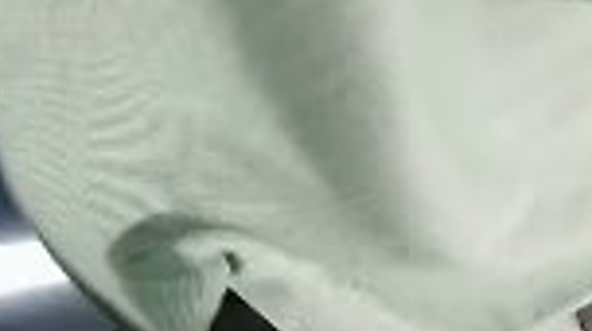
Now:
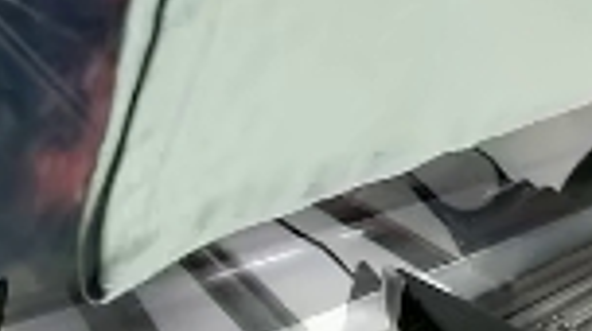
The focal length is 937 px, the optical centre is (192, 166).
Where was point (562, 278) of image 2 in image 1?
out of view
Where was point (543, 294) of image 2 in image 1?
out of view
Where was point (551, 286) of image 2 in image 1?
out of view
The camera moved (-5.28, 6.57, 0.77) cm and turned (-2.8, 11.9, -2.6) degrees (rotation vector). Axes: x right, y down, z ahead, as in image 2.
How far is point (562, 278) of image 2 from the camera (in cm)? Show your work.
In image 1: out of view, so can't triangulate
Depth by eye ≈ 61.6 cm
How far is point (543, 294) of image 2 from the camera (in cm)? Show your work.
In image 1: out of view, so can't triangulate
Depth by eye ≈ 60.2 cm
